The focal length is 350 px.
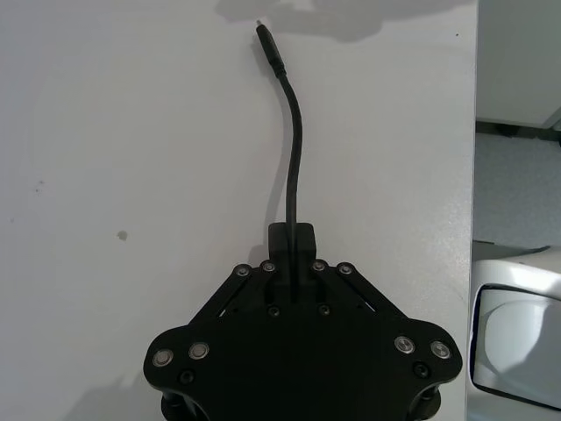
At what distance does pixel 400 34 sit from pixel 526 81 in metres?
0.97

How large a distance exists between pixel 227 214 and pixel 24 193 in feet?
0.41

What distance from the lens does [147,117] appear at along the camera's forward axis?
8.56 inches

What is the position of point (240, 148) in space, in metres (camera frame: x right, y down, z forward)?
(-0.023, -0.037, 0.204)

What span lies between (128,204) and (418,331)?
0.16 meters

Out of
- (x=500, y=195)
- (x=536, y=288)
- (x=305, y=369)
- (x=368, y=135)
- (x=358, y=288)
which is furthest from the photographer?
(x=500, y=195)

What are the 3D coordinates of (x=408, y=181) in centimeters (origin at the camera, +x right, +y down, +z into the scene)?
(7.1, -1.7, 19.0)

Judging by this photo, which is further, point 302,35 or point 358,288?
point 302,35

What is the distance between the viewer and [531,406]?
0.54m

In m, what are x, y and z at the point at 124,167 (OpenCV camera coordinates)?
(-0.094, -0.027, 0.207)

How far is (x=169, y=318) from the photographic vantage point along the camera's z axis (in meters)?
0.18

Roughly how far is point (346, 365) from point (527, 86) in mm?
1161

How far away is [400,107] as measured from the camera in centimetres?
20.6

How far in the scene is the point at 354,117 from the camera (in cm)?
20.5

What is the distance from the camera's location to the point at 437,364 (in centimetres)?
10.2

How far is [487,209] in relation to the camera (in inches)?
43.99

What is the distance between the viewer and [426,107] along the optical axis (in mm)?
206

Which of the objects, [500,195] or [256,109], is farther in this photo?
[500,195]

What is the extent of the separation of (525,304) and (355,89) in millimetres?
600

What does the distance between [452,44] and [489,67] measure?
2.874ft

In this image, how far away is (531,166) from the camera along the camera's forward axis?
1163 mm

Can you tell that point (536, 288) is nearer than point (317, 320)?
No

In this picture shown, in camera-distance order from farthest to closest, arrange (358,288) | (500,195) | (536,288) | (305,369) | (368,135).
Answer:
(500,195)
(536,288)
(368,135)
(358,288)
(305,369)
